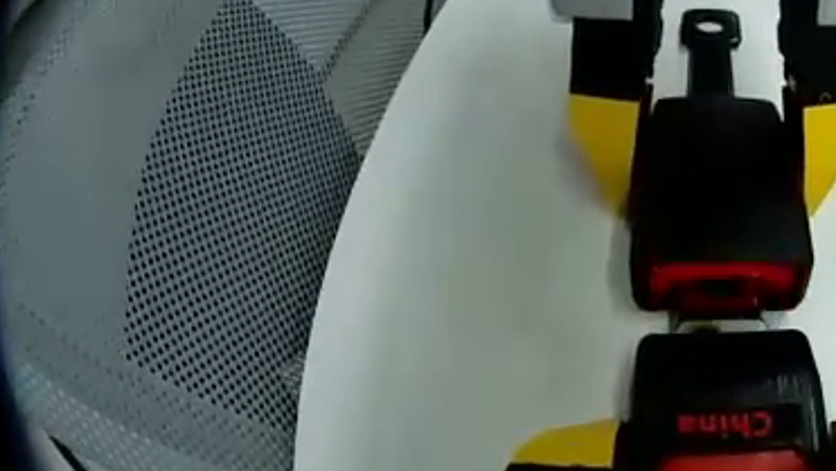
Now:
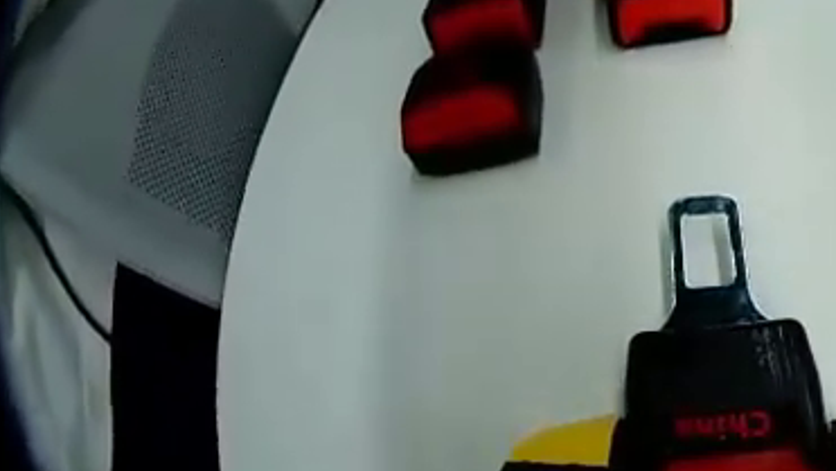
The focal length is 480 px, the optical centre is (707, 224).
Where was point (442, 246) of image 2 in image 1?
out of view
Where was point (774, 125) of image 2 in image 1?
out of view
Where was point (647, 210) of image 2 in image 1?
out of view
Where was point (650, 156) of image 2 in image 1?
out of view
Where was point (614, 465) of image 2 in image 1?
on the gripper
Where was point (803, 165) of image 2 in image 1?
out of view
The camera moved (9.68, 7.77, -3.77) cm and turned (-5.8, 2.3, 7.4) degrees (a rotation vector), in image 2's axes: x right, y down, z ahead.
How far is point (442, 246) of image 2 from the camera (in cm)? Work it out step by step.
In image 1: out of view, so can't triangulate
Depth by eye ≈ 15.5 cm
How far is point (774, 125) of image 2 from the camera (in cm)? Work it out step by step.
In image 1: out of view, so can't triangulate
Depth by eye ≈ 18.1 cm
